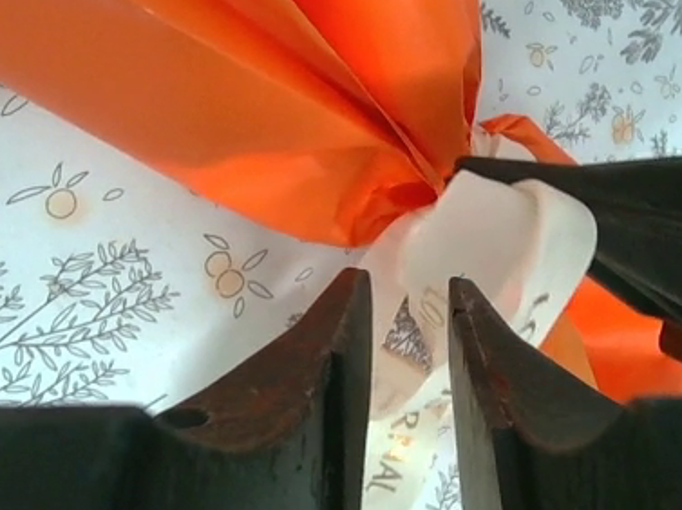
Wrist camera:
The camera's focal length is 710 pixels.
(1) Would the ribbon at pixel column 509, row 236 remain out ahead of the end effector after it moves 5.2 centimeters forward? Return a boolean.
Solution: False
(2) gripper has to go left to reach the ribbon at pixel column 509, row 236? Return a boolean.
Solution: False
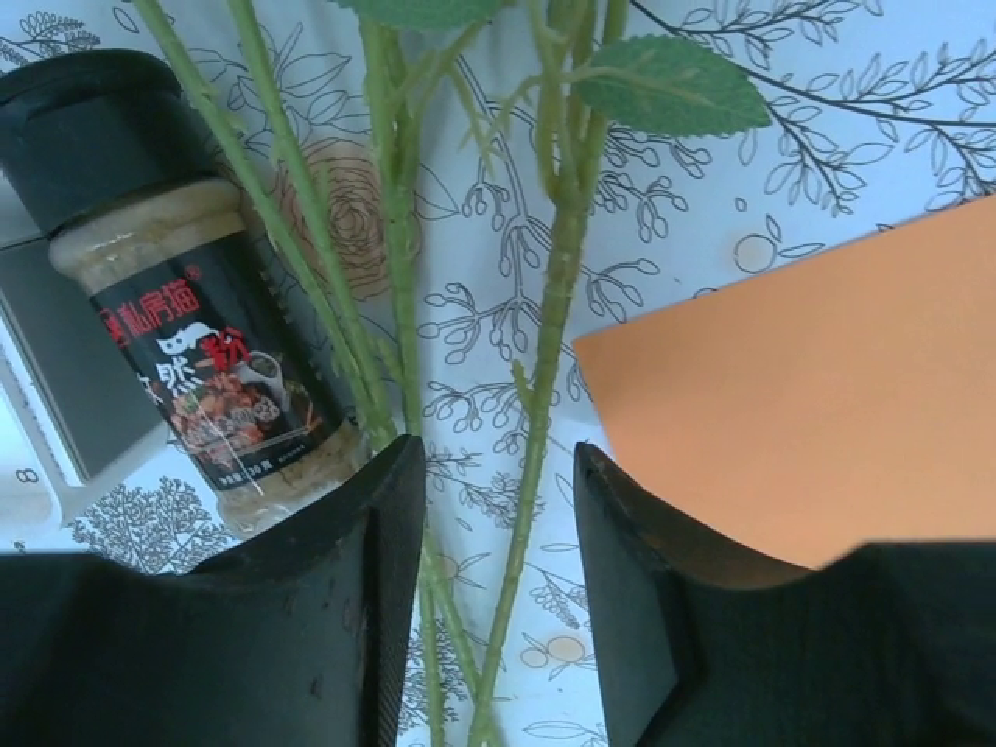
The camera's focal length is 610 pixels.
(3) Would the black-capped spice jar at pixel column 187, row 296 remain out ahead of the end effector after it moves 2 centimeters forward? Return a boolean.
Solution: False
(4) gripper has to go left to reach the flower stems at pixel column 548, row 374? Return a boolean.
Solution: False
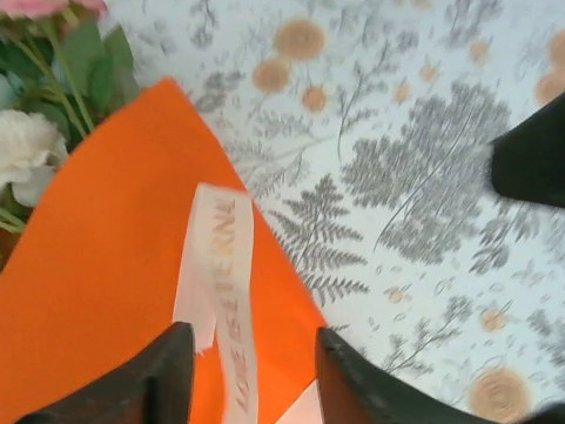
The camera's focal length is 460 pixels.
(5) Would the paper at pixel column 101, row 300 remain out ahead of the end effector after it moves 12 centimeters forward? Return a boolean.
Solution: False
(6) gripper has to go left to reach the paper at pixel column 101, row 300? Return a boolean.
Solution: True
